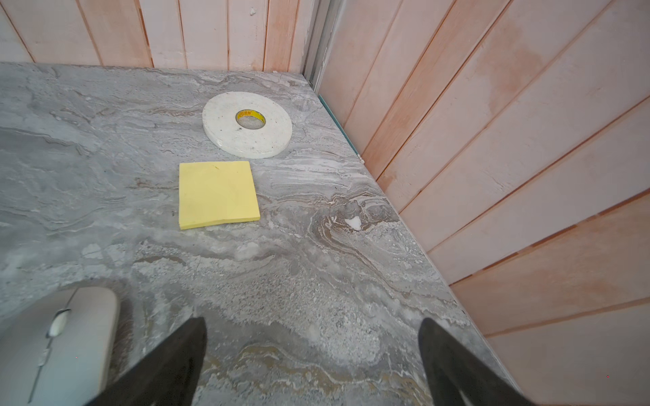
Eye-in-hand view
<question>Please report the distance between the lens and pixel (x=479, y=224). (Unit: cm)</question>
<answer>Approximately 27.9 centimetres</answer>
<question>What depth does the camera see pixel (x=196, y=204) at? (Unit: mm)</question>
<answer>Approximately 236 millimetres</answer>
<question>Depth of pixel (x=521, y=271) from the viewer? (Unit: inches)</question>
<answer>Approximately 9.7 inches</answer>
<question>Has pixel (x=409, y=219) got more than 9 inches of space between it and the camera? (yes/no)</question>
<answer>Yes</answer>
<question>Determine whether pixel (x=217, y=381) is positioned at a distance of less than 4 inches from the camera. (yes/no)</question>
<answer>No</answer>
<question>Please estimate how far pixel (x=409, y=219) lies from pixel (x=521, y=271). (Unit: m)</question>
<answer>Approximately 0.150 metres</answer>
